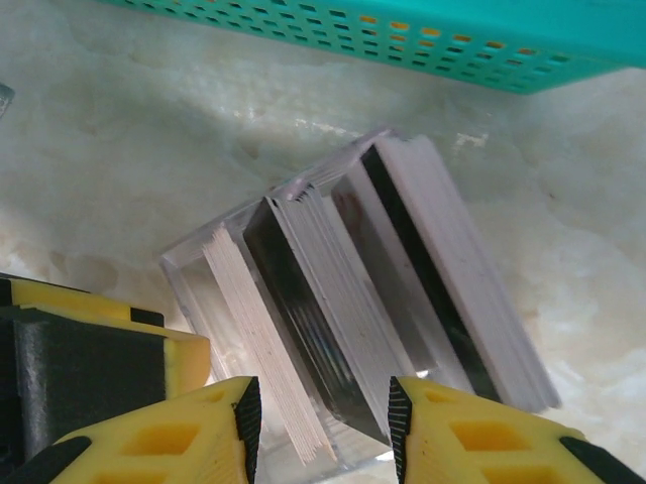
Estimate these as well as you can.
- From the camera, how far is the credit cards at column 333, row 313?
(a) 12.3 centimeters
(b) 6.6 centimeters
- a
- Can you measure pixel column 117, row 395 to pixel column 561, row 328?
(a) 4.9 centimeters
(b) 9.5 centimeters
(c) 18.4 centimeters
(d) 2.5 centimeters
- c
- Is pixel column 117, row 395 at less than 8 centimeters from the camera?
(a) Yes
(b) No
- b
